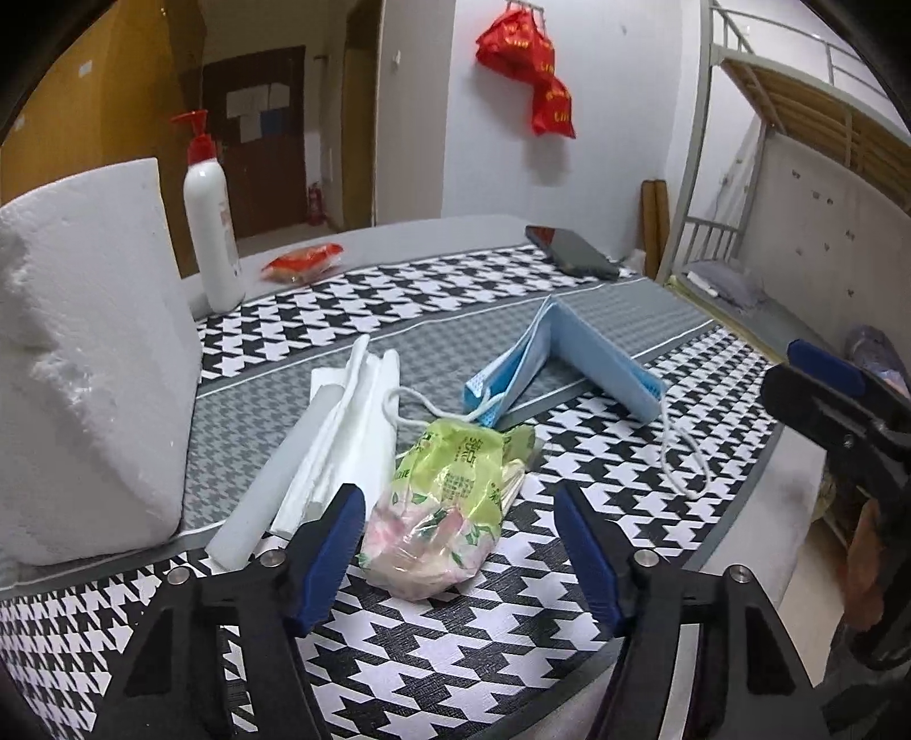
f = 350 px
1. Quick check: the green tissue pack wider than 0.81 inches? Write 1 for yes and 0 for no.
1
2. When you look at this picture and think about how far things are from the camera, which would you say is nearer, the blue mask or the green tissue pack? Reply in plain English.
The green tissue pack is closer.
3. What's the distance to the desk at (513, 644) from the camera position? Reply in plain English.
That's 4.2 inches.
